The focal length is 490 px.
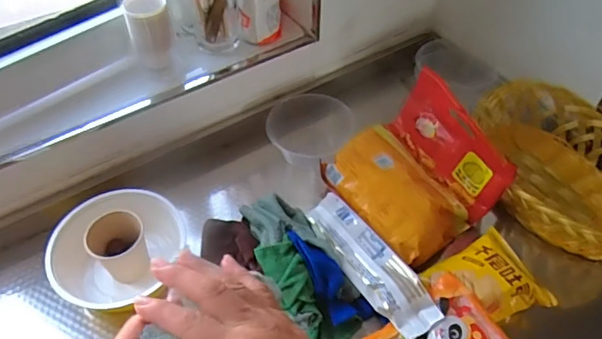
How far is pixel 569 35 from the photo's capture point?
0.74 m

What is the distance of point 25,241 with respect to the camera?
732 mm

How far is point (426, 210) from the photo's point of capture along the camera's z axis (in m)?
0.67

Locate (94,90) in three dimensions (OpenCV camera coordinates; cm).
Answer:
(-30.9, -11.9, 74.0)

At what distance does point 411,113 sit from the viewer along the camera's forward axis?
30.85 inches

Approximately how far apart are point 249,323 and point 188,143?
530 mm

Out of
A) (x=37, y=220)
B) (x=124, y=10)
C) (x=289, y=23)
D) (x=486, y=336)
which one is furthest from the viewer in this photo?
(x=289, y=23)

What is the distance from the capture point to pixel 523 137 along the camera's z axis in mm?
827

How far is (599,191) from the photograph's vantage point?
2.477ft

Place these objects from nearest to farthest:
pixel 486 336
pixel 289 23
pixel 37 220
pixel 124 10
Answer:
pixel 486 336, pixel 124 10, pixel 37 220, pixel 289 23

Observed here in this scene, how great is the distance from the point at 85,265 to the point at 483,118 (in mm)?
623

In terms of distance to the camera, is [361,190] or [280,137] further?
[280,137]

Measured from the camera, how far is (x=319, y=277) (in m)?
0.63

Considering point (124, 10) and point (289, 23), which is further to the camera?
point (289, 23)

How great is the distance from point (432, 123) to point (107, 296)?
0.53m

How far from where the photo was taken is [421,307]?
586 mm

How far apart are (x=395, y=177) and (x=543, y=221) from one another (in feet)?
0.69

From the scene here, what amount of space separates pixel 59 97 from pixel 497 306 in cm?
65.3

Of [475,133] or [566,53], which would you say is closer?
[475,133]

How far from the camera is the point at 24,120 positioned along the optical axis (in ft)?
2.26

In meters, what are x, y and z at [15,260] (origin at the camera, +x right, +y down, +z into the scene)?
(-0.425, 0.135, 0.736)

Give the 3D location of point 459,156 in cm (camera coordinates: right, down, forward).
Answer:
(23.7, -1.9, 73.9)

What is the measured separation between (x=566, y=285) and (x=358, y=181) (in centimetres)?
35.7
